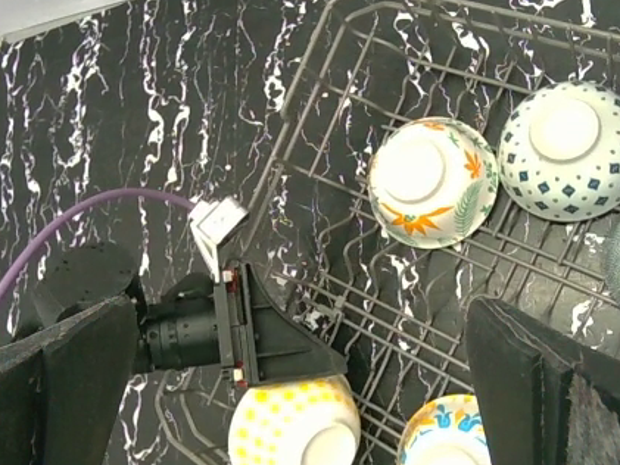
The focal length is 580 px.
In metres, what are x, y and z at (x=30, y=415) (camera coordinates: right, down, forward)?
(-0.046, 0.030, 0.095)

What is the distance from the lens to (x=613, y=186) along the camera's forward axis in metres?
0.426

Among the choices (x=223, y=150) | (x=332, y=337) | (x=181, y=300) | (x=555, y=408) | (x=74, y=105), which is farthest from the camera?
(x=74, y=105)

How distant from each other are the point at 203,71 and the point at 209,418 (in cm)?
39.8

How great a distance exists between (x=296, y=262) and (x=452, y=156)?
7.88 inches

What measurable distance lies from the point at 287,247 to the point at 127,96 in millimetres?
319

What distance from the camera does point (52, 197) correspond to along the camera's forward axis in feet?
2.579

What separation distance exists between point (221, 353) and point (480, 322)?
33.7 cm

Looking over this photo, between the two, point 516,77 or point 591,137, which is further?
point 516,77

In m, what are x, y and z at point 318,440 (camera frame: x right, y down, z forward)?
(0.007, 0.161, 0.446)

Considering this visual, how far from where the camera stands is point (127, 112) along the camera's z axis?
2.445 ft

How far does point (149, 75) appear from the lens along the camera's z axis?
73.8cm

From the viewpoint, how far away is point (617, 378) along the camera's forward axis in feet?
0.286

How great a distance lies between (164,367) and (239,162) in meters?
0.264

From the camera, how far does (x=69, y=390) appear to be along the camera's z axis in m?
0.110

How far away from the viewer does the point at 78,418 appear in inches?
4.50

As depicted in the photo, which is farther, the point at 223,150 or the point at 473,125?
the point at 223,150

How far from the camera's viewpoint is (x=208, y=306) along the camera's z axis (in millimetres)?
466

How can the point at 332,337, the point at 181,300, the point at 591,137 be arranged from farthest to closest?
the point at 332,337
the point at 181,300
the point at 591,137

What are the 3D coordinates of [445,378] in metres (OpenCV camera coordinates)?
(0.119, 0.129, 0.504)

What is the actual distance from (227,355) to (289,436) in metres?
0.078

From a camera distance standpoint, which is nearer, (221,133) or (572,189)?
(572,189)

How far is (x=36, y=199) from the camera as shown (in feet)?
2.624
